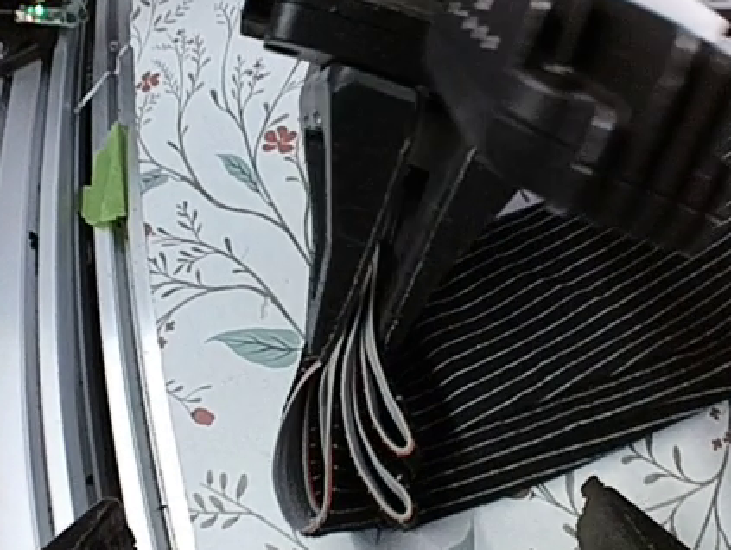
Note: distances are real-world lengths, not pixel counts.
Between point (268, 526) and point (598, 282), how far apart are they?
5.18 inches

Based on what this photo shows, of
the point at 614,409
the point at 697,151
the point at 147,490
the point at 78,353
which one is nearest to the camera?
the point at 697,151

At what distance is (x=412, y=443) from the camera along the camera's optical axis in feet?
0.473

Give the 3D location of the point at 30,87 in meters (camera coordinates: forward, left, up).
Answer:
(0.299, 0.199, 0.109)

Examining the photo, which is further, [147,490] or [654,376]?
[147,490]

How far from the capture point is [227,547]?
171 mm

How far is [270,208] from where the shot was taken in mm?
231

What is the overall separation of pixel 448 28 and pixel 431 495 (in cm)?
13.3

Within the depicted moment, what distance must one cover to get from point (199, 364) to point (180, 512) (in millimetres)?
53

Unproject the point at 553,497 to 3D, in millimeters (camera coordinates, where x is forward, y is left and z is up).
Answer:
(166, -57, -68)

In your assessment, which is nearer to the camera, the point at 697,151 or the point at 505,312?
the point at 697,151

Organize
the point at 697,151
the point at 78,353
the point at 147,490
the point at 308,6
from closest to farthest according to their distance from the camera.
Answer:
the point at 697,151
the point at 308,6
the point at 147,490
the point at 78,353

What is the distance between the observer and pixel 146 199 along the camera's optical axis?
24.2cm

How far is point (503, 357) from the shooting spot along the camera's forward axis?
0.180 m

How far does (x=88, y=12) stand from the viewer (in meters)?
0.349

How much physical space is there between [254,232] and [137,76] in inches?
5.19

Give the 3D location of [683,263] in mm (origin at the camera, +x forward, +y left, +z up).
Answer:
(182, -108, 2)

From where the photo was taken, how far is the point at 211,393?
19.7 cm

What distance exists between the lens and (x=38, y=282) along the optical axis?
0.231 meters

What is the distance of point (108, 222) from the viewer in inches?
10.21

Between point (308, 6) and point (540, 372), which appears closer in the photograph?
point (308, 6)

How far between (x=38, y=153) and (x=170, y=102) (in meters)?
0.078

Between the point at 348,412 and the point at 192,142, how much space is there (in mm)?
159
